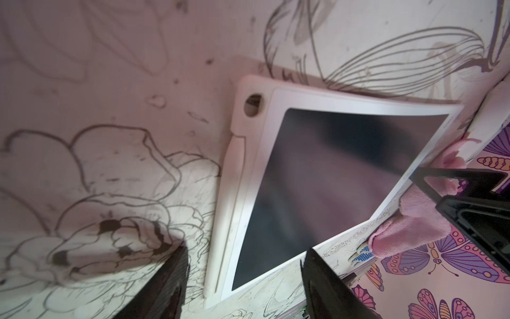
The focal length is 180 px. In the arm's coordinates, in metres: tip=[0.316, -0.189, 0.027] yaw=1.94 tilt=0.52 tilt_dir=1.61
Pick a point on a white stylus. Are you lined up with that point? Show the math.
White stylus: pixel (229, 207)
Spot straight below the gripper: (235, 235)
Offset right in the image ≈ -0.002 m
Offset up in the image ≈ 0.024 m
Image right, in the arm's axes = (cos(yaw), sin(yaw)) = (cos(1.94), sin(1.94)) = (-0.361, 0.933)
Image up, in the arm's axes = (-sin(yaw), cos(yaw)) = (-0.933, -0.361)
Move = offset right · image right + offset up · image up = -0.002 · (-0.361, 0.933) + 0.024 · (-0.933, -0.361) = (-0.022, -0.011) m
Target = tip + move = (0.316, -0.189) + (-0.022, -0.011) = (0.294, -0.200) m
Length of the move = √((-0.022)² + (-0.011)²) = 0.025 m
Lined up (within 0.02 m)? 0.025 ≥ 0.02, so no
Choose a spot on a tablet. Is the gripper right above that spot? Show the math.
Tablet: pixel (317, 180)
Spot straight below the gripper: (235, 235)
Offset right in the image ≈ 0.060 m
Offset up in the image ≈ 0.016 m
Image right, in the arm's axes = (cos(yaw), sin(yaw)) = (cos(1.94), sin(1.94)) = (-0.361, 0.933)
Image up, in the arm's axes = (-sin(yaw), cos(yaw)) = (-0.933, -0.361)
Move = offset right · image right + offset up · image up = 0.060 · (-0.361, 0.933) + 0.016 · (-0.933, -0.361) = (-0.037, 0.050) m
Target = tip + move = (0.316, -0.189) + (-0.037, 0.050) = (0.279, -0.139) m
Length of the move = √((-0.037)² + 0.050²) = 0.062 m
Lined up (within 0.02 m)? 0.062 ≥ 0.02, so no
